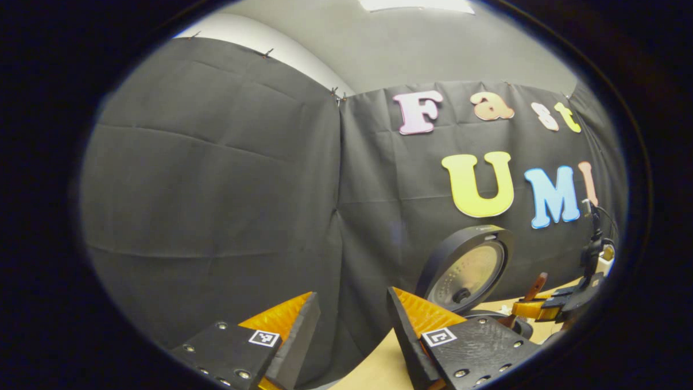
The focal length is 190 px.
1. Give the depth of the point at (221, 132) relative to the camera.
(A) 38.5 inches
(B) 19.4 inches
B
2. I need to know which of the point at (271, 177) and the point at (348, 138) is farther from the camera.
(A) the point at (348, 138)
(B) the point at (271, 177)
A
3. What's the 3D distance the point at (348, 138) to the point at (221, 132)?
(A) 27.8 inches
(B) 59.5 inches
A
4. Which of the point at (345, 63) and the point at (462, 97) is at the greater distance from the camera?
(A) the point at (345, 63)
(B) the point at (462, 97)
A
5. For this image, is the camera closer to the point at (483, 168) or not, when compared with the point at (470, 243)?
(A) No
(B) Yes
A
